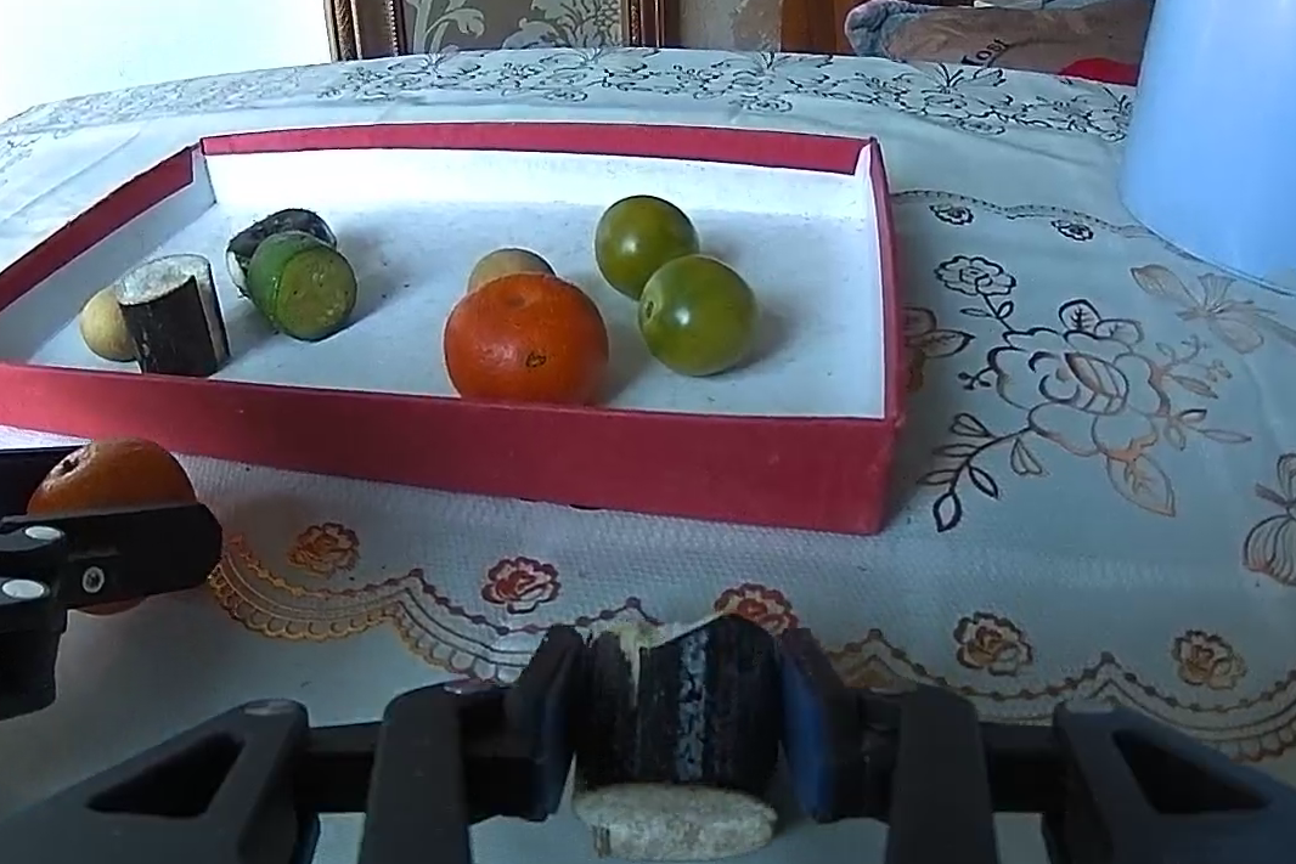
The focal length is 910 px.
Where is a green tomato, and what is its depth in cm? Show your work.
Position in the image: (700, 311)
Edges: (679, 372), (717, 259)
Span in the image = √((717 - 679)² + (372 - 259)²) = 119 px
Actual span ≈ 3.4 cm
Depth = focal length × actual span / span in the image = 910 × 3.4 / 119 = 26.0 cm
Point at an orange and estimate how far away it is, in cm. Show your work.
Position in the image: (524, 338)
Edges: (444, 333), (608, 341)
Span in the image = √((608 - 444)² + (341 - 333)²) = 164 px
Actual span ≈ 4.5 cm
Depth = focal length × actual span / span in the image = 910 × 4.5 / 164 = 25.0 cm
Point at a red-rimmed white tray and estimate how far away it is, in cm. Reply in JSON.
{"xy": [788, 442], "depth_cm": 19.6}
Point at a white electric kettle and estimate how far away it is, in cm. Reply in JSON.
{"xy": [1288, 130], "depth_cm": 29.9}
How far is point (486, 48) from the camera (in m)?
0.96
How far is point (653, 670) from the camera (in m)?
0.12
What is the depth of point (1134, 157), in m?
0.38
